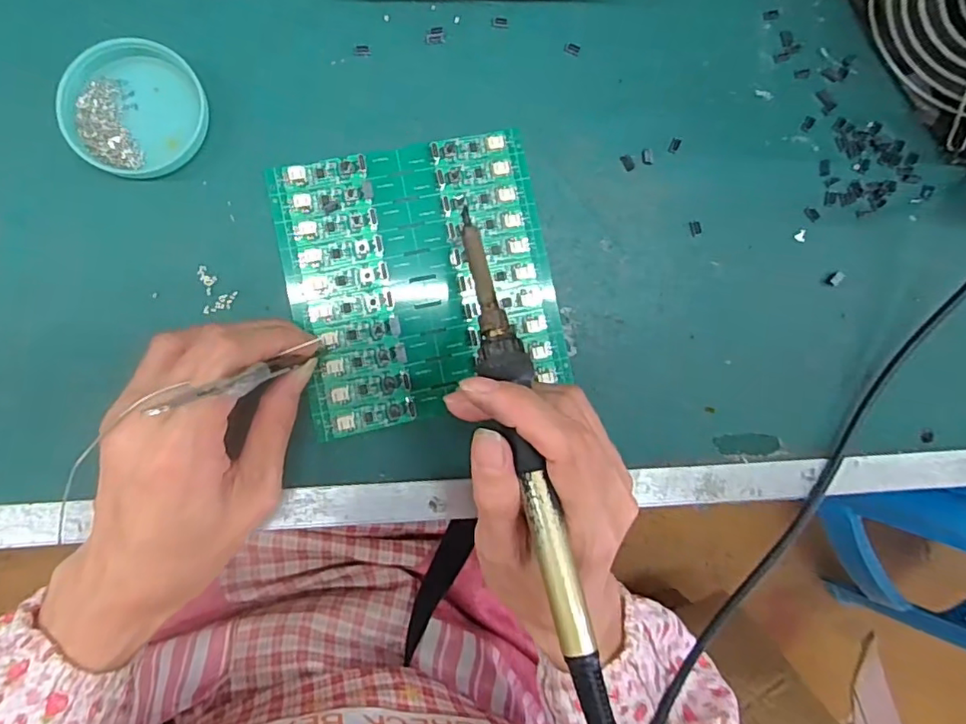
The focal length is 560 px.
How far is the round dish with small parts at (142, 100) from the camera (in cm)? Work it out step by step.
Edge pixels: (54, 108), (209, 108)
Actual span ~ 7.5 cm
Span in pixels = 209 - 54 = 155 px
Distance from the camera = focal length * actual span / span in pixels = 560 * 7.5 / 155 = 27.1 cm
